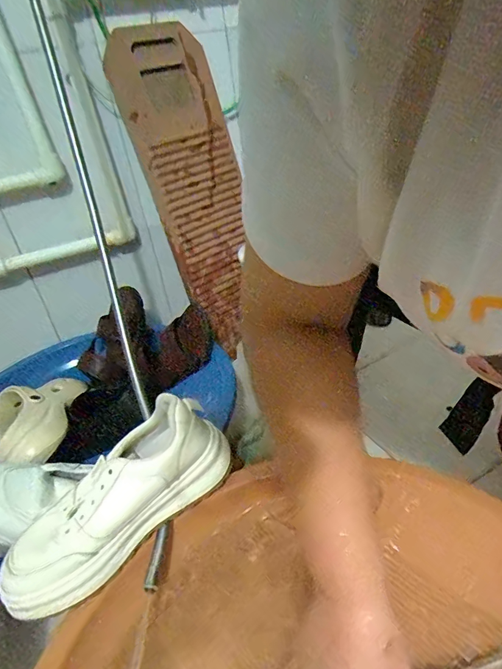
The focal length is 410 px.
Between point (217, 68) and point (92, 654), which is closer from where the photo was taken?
point (92, 654)

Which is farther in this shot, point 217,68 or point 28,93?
point 217,68

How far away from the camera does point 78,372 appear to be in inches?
32.88

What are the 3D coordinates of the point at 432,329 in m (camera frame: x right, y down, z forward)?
(0.098, -0.003, 0.221)

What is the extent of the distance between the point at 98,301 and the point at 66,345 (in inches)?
10.98

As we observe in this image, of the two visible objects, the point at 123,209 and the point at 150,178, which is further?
the point at 123,209

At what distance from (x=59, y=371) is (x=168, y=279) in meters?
0.308

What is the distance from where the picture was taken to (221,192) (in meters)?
0.839

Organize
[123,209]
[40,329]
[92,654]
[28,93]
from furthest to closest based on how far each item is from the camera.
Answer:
[40,329]
[123,209]
[28,93]
[92,654]

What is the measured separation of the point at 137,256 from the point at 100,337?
19.8cm

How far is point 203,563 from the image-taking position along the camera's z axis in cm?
44.7

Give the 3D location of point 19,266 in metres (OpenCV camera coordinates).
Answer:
(-0.440, -0.129, 0.781)

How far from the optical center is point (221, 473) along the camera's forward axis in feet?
1.446

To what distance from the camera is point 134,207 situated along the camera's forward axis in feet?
2.857

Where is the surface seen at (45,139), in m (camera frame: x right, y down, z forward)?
(-0.390, -0.371, 0.780)

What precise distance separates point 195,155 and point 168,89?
0.118 metres

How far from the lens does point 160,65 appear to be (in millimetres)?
722

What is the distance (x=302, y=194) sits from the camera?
0.279 m

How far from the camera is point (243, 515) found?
1.552 feet

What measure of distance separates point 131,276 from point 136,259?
0.041 meters

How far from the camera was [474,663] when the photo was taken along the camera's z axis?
330mm

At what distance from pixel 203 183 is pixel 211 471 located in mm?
584

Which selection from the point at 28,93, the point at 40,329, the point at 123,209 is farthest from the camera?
the point at 40,329
